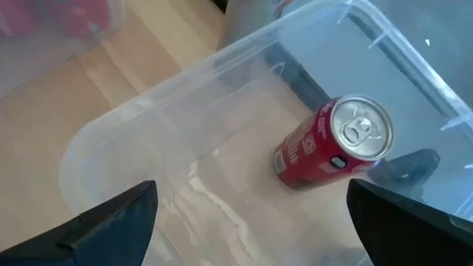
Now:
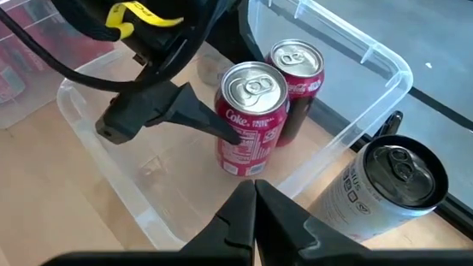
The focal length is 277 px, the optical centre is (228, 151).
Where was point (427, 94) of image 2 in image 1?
hidden
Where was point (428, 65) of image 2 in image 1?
[427, 42]
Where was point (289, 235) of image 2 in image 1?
on the gripper
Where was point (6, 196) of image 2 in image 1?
out of view
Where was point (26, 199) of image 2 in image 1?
out of view
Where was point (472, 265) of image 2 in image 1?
on the gripper
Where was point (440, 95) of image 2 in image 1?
hidden
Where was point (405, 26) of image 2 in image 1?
out of view
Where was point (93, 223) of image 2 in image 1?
hidden
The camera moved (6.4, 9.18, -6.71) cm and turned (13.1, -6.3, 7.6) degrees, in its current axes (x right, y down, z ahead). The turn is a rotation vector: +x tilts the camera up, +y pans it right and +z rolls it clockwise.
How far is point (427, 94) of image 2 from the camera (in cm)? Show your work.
Same point in image 1: hidden, so can't triangulate
Depth by eye ≈ 160.1 cm
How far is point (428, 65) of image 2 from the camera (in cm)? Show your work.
Same point in image 1: (427, 42)
Lens distortion: small
Without the rotation = (427, 42) rotated by (-13.1, 6.3, -7.6) degrees = (447, 77)
Parallax in x = 447 − 428 = 19 px
Pixels from centre = 447 − 228 = 219 px
Depth = (focal length × move right − pixels from centre × move ahead) ÷ parallax = (277 × 6.4 − 219 × (-6.71)) ÷ 19 = (1772.8 − (-1469.49)) ÷ 19 = 3242.29 ÷ 19 = 170.6 cm
